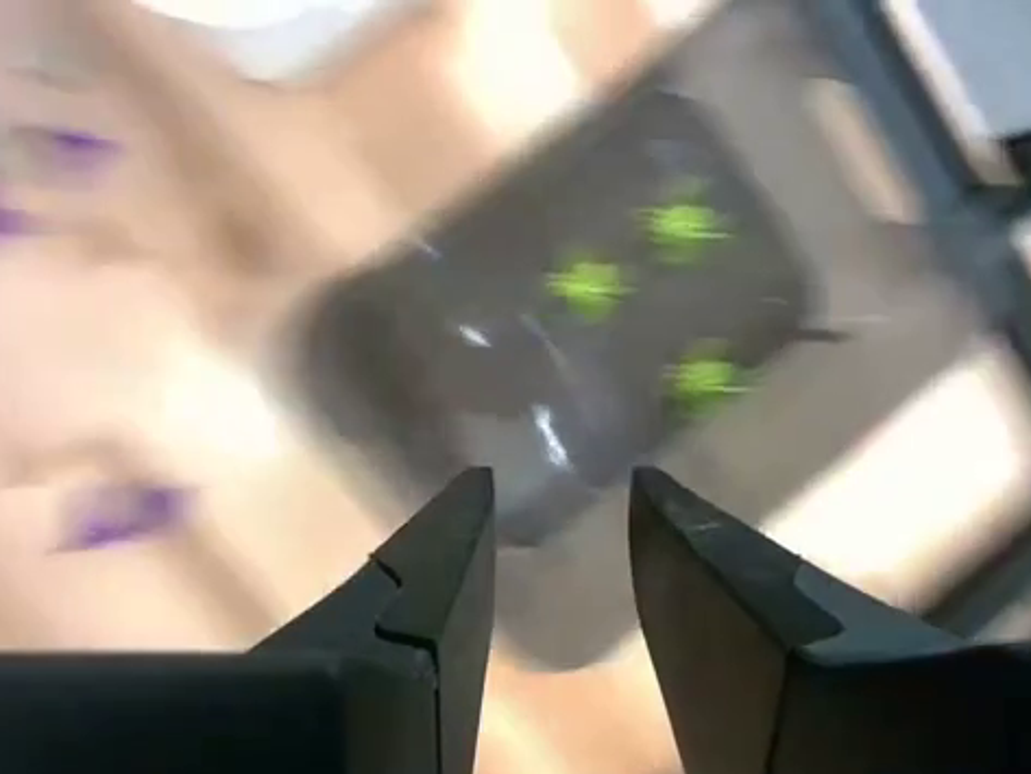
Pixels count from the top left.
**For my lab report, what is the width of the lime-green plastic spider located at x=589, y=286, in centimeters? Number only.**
2.5

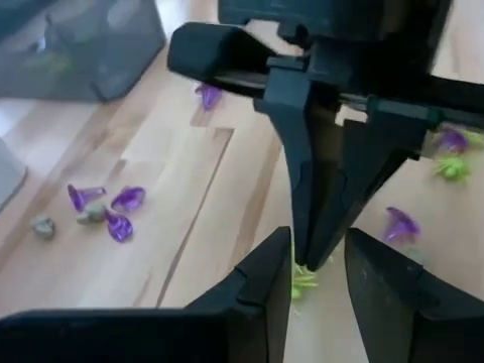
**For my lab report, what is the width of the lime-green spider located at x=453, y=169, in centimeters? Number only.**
2.2

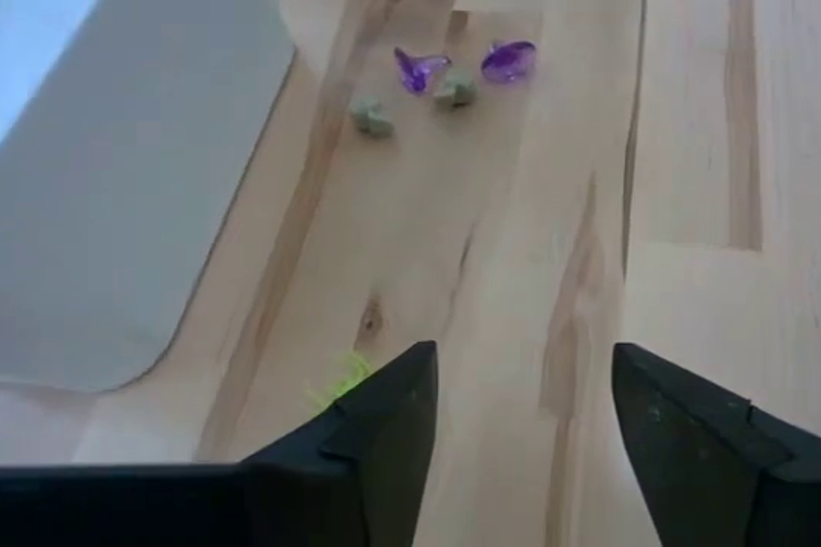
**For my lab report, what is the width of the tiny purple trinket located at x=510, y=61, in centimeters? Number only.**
2.1

